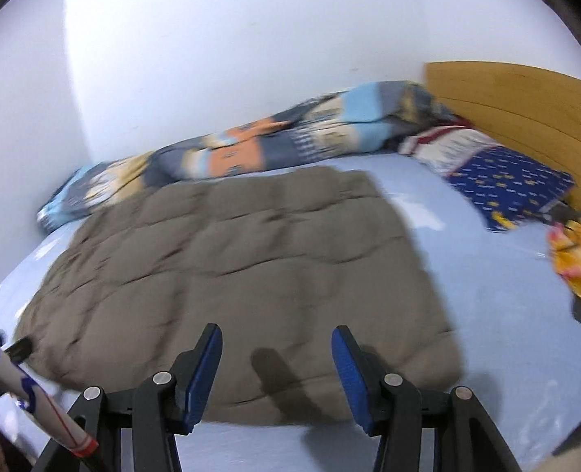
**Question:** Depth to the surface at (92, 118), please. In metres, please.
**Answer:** Roughly 1.003 metres from the viewpoint.

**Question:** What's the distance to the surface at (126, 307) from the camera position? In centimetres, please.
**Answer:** Somewhere near 17.1 centimetres.

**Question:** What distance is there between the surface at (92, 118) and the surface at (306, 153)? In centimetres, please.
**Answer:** Somewhere around 129.1 centimetres.

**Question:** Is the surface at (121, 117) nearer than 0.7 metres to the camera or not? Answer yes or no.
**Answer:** No.

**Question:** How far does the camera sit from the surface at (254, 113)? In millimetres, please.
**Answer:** Estimated at 1129 millimetres.

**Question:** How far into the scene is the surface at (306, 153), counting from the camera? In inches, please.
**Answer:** 29.2 inches, roughly.

